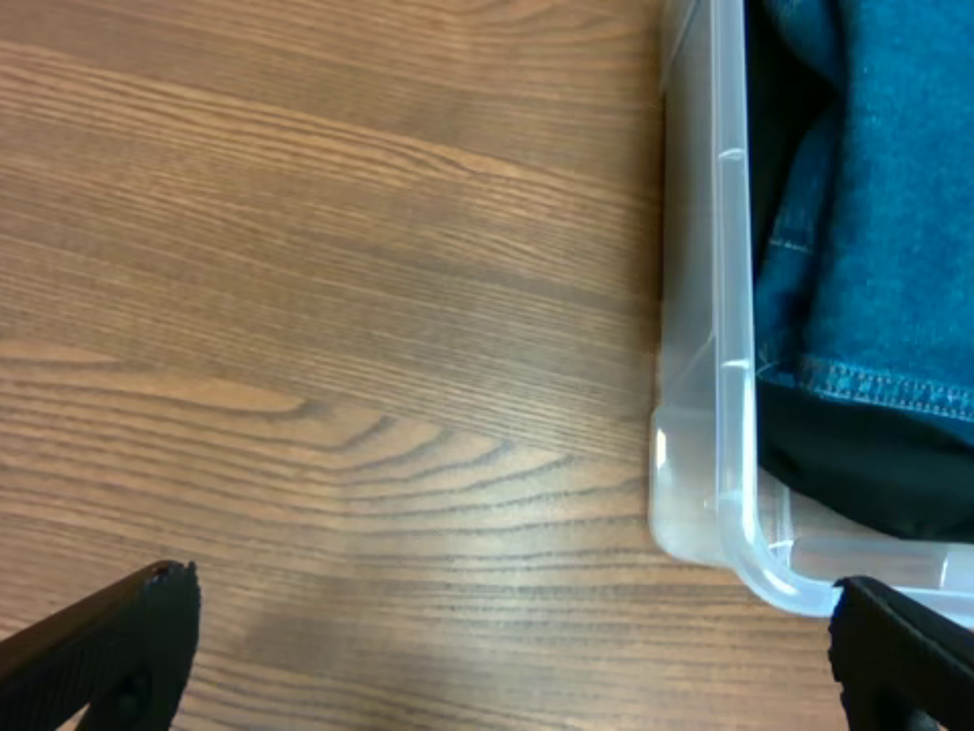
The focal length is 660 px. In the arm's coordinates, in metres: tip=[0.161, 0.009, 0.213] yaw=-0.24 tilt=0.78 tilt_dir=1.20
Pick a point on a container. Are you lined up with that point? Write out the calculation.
Container: pixel (733, 520)
Where the gripper would land if lowered vertically: (448, 585)
Gap right in the picture ~ 0.088 m
Gap up in the picture ~ 0.022 m
Picture right, in the arm's axes = (cos(yaw), sin(yaw)) = (cos(-0.24), sin(-0.24)) = (0.971, -0.238)
Picture up, in the arm's axes = (-sin(yaw), cos(yaw)) = (0.238, 0.971)
Move = gap right * picture right + gap up * picture up = 0.088 * (0.971, -0.238) + 0.022 * (0.238, 0.971) = (0.091, 0.000) m
Goal = tip + move = (0.161, 0.009) + (0.091, 0.000) = (0.252, 0.009) m
Distance to move = sqrt(0.091**2 + 0.000**2) = 0.091 m
Lined up (within 0.02 m)? 0.091 >= 0.02, so no
